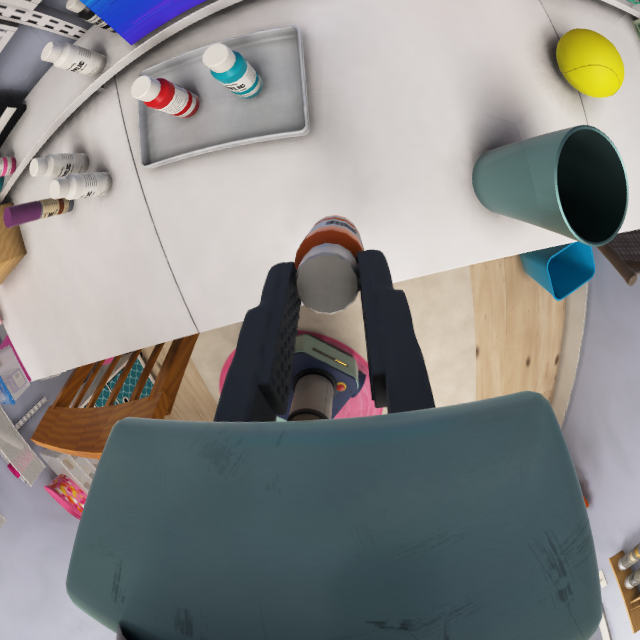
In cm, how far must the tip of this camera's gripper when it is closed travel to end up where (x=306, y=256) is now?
2.2

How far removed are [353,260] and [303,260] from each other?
0.065ft

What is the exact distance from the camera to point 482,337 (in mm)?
1333

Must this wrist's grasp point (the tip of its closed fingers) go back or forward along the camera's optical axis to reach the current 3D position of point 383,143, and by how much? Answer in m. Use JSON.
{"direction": "forward", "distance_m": 0.140}

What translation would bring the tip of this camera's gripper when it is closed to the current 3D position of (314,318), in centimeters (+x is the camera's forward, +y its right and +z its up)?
(123.4, -3.0, -2.4)

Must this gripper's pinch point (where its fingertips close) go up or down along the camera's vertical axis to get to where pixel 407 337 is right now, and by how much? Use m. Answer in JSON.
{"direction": "down", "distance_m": 0.036}

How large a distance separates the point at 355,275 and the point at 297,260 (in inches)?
1.37

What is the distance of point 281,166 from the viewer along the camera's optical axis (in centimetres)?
29.2

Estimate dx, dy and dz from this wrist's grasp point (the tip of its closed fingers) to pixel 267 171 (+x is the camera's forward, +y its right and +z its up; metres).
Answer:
(0.164, -0.063, 0.136)

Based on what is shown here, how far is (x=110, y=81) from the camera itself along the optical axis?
237 millimetres

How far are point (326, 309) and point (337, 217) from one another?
8.3 cm

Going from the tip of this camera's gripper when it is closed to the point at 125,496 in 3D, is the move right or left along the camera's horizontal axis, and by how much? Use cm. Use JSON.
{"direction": "left", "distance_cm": 3.8}

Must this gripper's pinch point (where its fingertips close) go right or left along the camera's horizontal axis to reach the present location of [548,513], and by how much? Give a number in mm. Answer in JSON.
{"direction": "right", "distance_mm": 26}

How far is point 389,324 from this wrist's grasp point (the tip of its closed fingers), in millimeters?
65

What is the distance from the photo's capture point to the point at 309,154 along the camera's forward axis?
0.932 feet

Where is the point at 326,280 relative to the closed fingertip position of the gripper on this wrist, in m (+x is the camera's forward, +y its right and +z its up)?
(-0.024, -0.002, -0.017)

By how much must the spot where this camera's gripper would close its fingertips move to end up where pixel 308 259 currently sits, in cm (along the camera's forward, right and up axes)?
(-2.7, -0.8, -0.9)

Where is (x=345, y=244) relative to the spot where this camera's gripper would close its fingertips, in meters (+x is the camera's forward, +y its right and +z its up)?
(-0.010, 0.007, 0.001)

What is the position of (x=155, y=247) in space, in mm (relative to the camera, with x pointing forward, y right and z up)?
(342, -222, 98)

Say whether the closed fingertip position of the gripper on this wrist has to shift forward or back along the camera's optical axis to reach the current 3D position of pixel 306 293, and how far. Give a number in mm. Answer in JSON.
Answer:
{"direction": "back", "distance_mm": 22}
